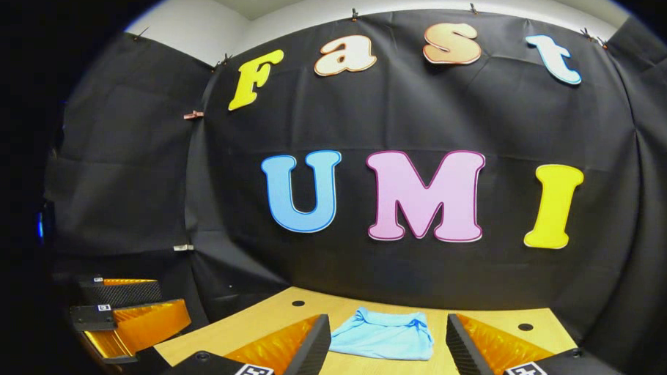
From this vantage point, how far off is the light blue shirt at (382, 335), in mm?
~568 mm
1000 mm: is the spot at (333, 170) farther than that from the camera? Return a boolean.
false
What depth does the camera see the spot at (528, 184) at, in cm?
~52.7 cm
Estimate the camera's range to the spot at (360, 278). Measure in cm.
~79.6 cm
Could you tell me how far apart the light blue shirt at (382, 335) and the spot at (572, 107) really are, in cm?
~108.1 cm
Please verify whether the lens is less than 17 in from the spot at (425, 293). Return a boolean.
false
